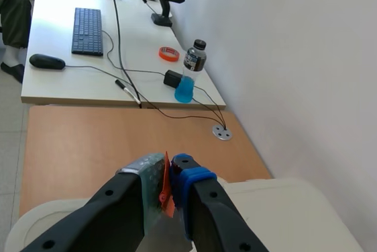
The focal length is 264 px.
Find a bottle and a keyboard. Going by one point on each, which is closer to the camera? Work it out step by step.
Bottle: pixel (194, 57), depth ≈ 83.9 cm
Keyboard: pixel (88, 29), depth ≈ 107.7 cm
Comparison: 83.9 < 107.7
Closer to the camera: bottle
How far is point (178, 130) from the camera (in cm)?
86.1
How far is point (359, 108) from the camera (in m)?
0.59
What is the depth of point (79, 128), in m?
0.74
